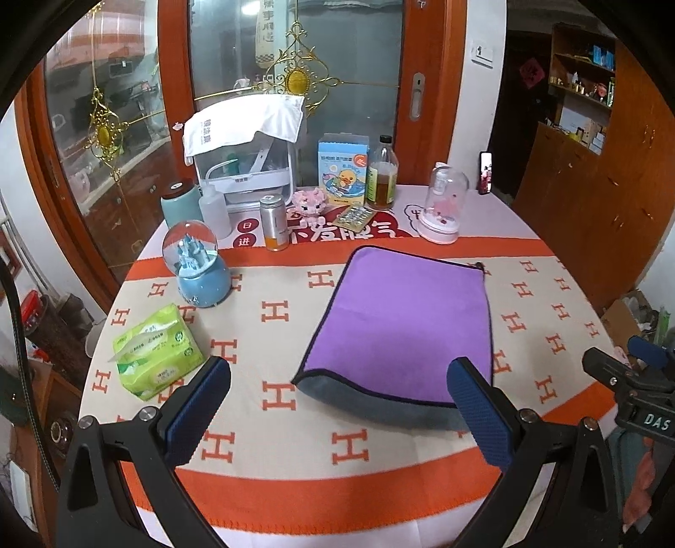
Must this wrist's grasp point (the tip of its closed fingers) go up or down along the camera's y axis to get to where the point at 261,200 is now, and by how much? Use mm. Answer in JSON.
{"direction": "up", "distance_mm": 200}

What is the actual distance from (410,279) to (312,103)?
22.12 inches

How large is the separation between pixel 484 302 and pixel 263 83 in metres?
0.769

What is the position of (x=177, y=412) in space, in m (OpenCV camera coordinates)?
(-0.053, 0.043, 0.068)

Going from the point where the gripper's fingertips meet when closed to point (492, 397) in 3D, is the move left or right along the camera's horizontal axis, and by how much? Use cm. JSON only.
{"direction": "right", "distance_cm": 5.6}

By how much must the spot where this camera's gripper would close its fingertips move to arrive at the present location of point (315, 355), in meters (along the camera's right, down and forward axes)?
(-0.029, 0.067, 0.238)

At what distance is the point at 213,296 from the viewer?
16.30 inches

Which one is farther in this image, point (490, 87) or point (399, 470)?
point (490, 87)

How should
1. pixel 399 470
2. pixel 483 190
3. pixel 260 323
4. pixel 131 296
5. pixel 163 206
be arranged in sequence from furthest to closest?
pixel 483 190
pixel 163 206
pixel 131 296
pixel 260 323
pixel 399 470

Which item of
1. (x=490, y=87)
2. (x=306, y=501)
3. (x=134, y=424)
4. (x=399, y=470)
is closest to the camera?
(x=134, y=424)

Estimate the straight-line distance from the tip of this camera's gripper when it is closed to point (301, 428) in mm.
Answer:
229

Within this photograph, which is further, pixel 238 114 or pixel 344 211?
pixel 344 211

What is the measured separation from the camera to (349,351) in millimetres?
374

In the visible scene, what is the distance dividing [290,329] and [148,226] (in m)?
0.910

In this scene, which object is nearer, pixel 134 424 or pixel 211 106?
pixel 134 424

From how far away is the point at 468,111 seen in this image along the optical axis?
2.018 ft

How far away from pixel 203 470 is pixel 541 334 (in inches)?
24.16

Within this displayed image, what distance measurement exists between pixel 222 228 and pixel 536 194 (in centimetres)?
235.8

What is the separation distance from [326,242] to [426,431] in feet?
1.374

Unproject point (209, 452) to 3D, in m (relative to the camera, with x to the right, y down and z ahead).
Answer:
(-0.166, 0.220, 0.261)

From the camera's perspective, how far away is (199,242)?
0.383 metres

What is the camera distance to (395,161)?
0.577 meters

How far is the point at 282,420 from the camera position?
304 millimetres

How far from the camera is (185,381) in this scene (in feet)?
1.080

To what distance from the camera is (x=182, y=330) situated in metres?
0.326

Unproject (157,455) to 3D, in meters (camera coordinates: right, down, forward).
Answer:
(-0.049, 0.047, 0.047)

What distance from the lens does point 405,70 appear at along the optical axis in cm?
53.6
